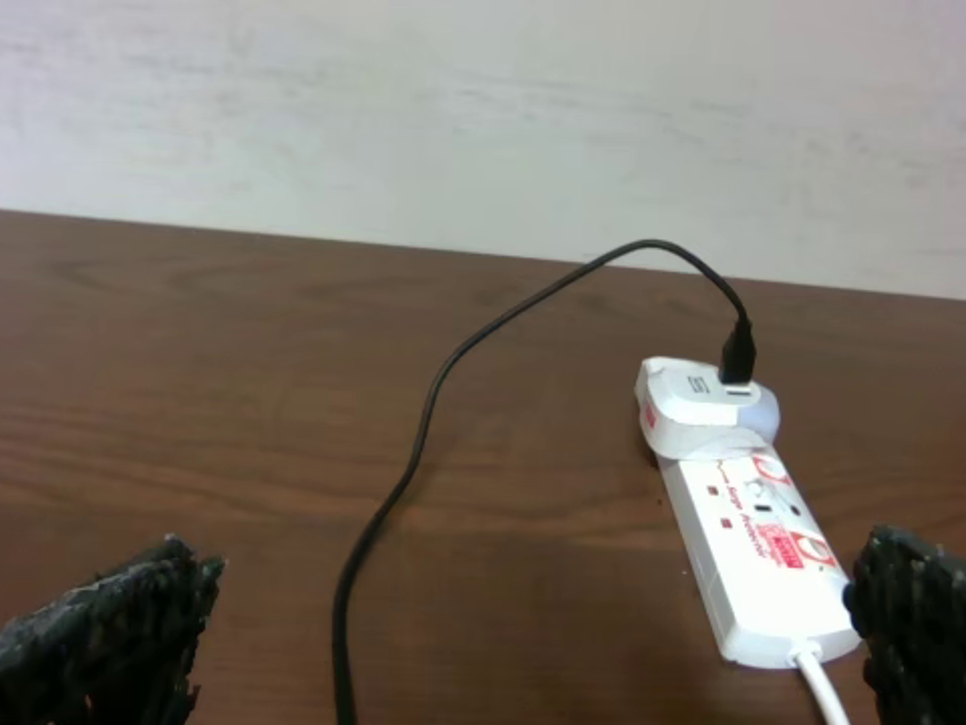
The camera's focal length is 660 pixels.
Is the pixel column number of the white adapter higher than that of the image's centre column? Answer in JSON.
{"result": "yes"}

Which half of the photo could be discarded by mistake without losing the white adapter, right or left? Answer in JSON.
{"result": "left"}

